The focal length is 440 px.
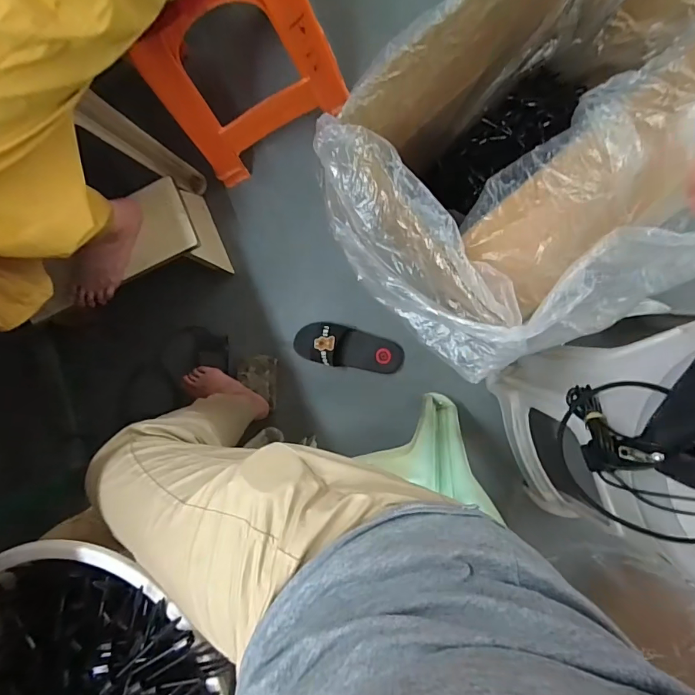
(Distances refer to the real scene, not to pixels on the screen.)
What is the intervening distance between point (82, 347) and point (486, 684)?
3.080 ft

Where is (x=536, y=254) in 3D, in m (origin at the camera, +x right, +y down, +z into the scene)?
(0.233, -0.115, 0.538)

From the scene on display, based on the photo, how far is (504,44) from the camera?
24.04 inches

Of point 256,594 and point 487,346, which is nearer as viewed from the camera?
point 256,594

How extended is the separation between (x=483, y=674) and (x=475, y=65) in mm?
687

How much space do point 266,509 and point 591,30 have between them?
79.2 cm

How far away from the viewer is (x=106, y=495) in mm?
483

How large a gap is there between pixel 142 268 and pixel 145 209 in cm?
11.5

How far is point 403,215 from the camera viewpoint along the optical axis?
0.491 metres

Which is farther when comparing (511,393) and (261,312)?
(261,312)

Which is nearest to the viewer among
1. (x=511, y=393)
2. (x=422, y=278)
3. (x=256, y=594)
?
(x=256, y=594)

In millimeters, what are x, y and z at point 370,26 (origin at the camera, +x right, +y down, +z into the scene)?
(52, -738, 1000)

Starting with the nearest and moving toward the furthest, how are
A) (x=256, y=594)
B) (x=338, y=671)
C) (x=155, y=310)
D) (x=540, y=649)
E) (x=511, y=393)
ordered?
1. (x=540, y=649)
2. (x=338, y=671)
3. (x=256, y=594)
4. (x=511, y=393)
5. (x=155, y=310)

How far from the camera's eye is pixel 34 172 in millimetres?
517

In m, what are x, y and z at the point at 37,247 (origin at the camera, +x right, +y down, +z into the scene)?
(-0.387, -0.125, 0.545)

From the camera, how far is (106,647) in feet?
1.437

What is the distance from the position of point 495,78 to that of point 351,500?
689 mm

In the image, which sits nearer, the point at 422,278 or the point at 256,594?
the point at 256,594

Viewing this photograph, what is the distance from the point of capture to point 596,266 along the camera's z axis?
55.6 cm

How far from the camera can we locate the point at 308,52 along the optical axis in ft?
2.518

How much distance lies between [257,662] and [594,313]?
55.3 cm

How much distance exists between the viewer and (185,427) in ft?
1.963

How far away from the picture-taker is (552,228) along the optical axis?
1.727ft
